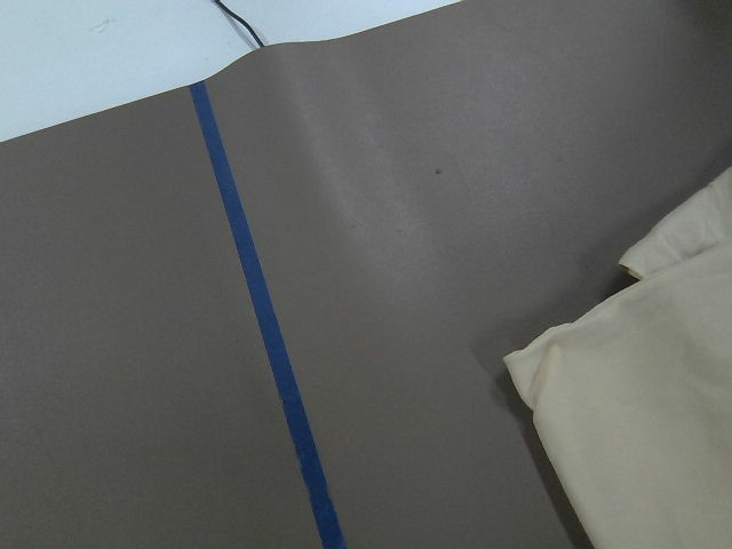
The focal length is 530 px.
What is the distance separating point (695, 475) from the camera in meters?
0.253

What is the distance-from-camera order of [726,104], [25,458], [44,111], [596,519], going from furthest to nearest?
[44,111] → [726,104] → [25,458] → [596,519]

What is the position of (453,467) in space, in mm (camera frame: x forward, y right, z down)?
(260, 42, 93)

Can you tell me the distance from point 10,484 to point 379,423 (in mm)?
187

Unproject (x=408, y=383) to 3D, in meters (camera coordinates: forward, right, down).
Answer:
(0.275, 0.022, 0.055)

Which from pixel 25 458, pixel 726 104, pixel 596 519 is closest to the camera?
pixel 596 519

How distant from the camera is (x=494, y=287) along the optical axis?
11.46 inches

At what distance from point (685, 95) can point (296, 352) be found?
284 mm

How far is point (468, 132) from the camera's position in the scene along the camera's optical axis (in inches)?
12.79

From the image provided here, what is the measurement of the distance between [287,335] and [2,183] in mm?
206

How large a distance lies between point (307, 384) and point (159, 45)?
0.377m

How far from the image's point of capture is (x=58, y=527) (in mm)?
258

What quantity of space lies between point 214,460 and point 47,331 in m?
0.120

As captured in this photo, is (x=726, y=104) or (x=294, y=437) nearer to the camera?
(x=294, y=437)

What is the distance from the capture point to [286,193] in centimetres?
31.5

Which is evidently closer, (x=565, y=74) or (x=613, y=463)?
(x=613, y=463)

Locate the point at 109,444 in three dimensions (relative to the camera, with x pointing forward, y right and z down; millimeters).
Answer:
(270, -131, 85)

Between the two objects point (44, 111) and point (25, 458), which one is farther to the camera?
point (44, 111)

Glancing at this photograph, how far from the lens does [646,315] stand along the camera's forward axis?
280 mm

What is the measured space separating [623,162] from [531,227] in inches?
2.81

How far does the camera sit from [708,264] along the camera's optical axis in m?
0.289

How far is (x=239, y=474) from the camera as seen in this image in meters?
0.263

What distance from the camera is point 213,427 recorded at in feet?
0.890
